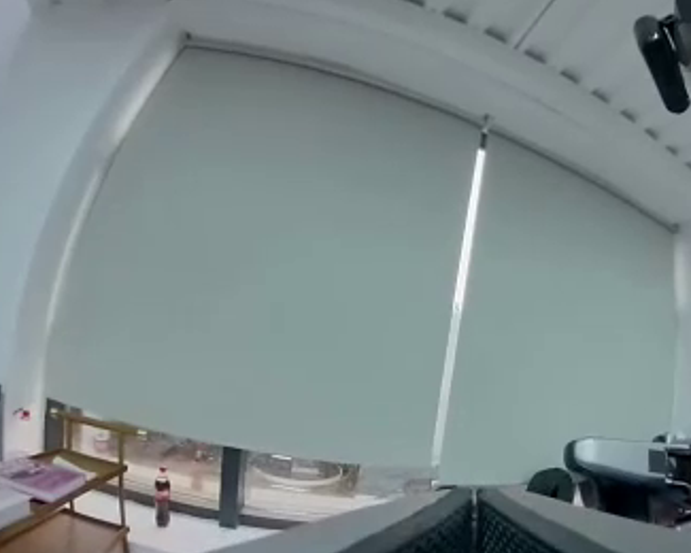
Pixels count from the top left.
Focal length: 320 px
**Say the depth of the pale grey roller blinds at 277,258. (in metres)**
1.40

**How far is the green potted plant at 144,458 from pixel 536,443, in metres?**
Not in the image

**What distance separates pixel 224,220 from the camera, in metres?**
1.43

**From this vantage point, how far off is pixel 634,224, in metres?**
1.63

